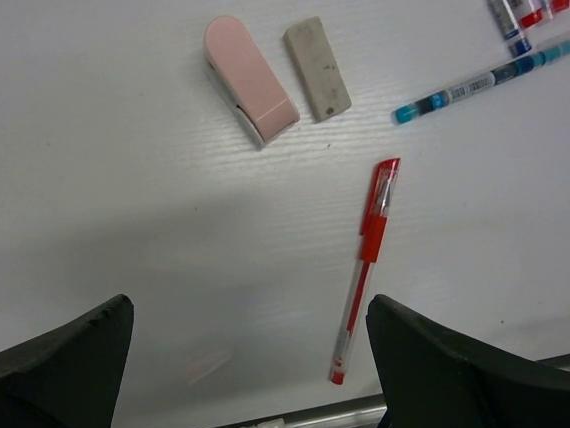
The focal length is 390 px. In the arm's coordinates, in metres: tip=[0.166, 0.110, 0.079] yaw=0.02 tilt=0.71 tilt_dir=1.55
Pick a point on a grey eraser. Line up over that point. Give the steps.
Grey eraser: pixel (306, 40)
Where the gripper would land: (246, 259)
Error right in the image ≈ 0.035 m
Error up in the image ≈ 0.126 m
Image right, in the arm's axes = (cos(yaw), sin(yaw)) = (cos(0.02), sin(0.02)) = (1.000, 0.020)
Image up, in the arm's axes = (-sin(yaw), cos(yaw)) = (-0.020, 1.000)
Move = error right * image right + error up * image up = 0.035 * (1.000, 0.020) + 0.126 * (-0.020, 1.000) = (0.032, 0.127) m
New position = tip + move = (0.166, 0.110) + (0.032, 0.127) = (0.198, 0.237) m
Distance to move = sqrt(0.032^2 + 0.127^2) = 0.131 m
Lined up before the move (within 0.02 m)? 0.131 >= 0.02, so no
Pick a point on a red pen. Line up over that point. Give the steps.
Red pen: pixel (377, 207)
Where the gripper would land: (246, 259)
Error right in the image ≈ 0.081 m
Error up in the image ≈ 0.031 m
Image right, in the arm's axes = (cos(yaw), sin(yaw)) = (cos(0.02), sin(0.02)) = (1.000, 0.020)
Image up, in the arm's axes = (-sin(yaw), cos(yaw)) = (-0.020, 1.000)
Move = error right * image right + error up * image up = 0.081 * (1.000, 0.020) + 0.031 * (-0.020, 1.000) = (0.080, 0.033) m
New position = tip + move = (0.166, 0.110) + (0.080, 0.033) = (0.246, 0.143) m
Distance to move = sqrt(0.080^2 + 0.033^2) = 0.087 m
Lined up before the move (within 0.02 m)? 0.087 >= 0.02, so no
